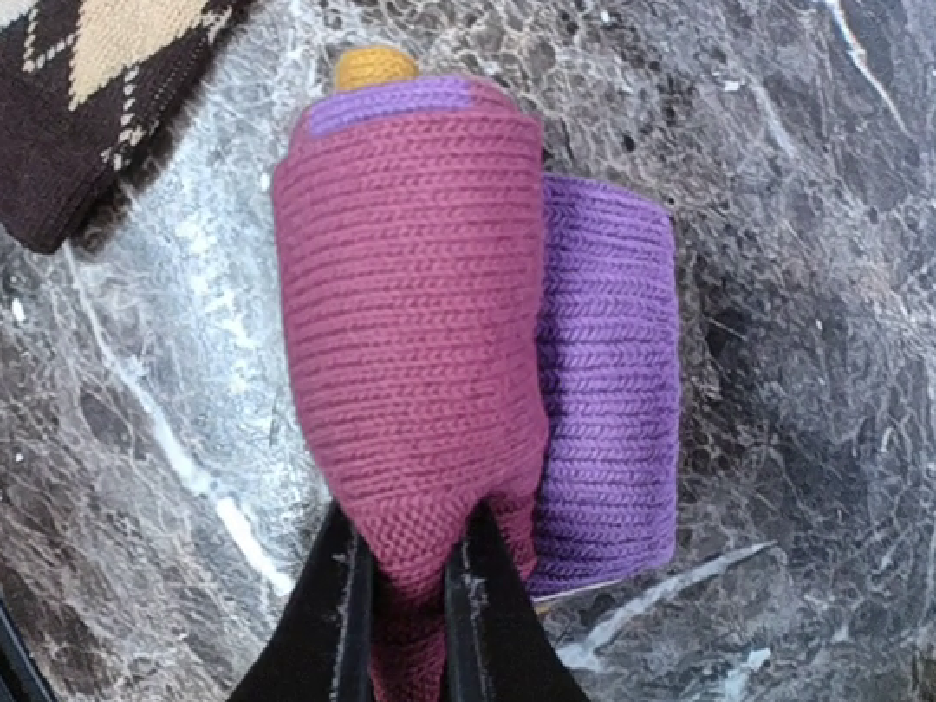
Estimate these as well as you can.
the fabric at 84,30 L-R distance from jaws (meters) = left: 0.07
forward TCP travel left to the fabric at 84,30 (meters) = 0.07
